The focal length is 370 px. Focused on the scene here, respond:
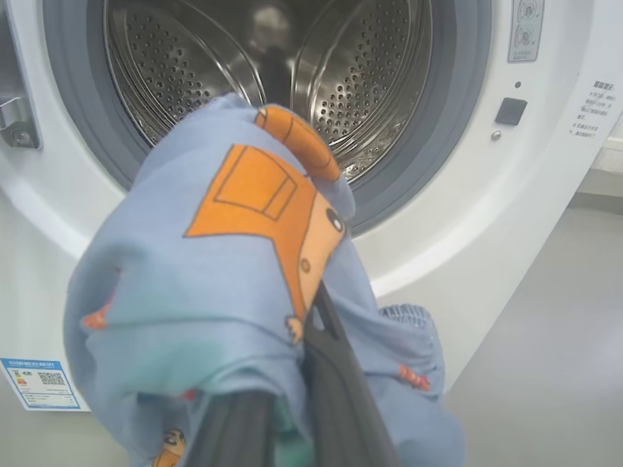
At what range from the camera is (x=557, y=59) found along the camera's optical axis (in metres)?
0.302

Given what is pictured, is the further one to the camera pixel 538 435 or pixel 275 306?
pixel 538 435

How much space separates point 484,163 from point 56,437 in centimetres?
62.8

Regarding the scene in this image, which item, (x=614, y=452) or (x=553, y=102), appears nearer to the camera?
(x=553, y=102)

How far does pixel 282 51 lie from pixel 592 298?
952mm

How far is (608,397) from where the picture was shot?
26.46 inches

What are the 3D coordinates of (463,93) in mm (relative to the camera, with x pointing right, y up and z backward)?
(130, 118, -314)

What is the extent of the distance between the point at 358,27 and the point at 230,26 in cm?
20.5

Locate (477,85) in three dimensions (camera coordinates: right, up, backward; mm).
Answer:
(141, 124, -312)

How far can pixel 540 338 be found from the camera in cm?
77.9

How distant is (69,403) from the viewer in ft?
1.545

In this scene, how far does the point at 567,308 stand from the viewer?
2.893ft

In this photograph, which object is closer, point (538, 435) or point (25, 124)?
point (25, 124)

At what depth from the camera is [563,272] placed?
1.011 meters

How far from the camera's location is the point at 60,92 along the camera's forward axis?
278 millimetres

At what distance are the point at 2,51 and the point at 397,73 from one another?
0.558 m

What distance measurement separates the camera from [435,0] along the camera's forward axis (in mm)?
291

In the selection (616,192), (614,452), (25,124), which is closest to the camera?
(25,124)

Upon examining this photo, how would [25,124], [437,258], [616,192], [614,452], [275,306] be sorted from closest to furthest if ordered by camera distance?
1. [275,306]
2. [25,124]
3. [437,258]
4. [614,452]
5. [616,192]

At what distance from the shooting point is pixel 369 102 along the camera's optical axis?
66.8 cm

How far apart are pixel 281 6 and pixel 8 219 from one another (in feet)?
1.583

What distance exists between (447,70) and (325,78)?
36.4cm

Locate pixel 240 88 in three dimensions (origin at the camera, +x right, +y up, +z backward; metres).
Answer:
(-0.118, 0.245, -0.623)
